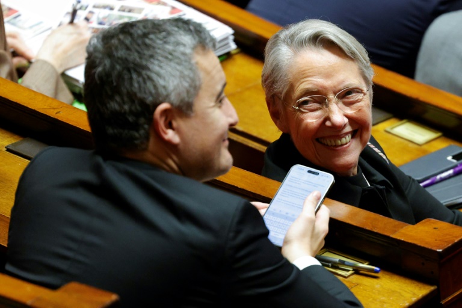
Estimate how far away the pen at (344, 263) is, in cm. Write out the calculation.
Edge pixels: (315, 258), (380, 271)
Actual size across the view ~ 9.8 cm
Apparent size = sqrt((380 - 315)**2 + (271 - 258)**2) = 66 px
Focal length ~ 2800 px
Depth = focal length * actual size / apparent size = 2800 * 9.8 / 66 = 415.8 cm
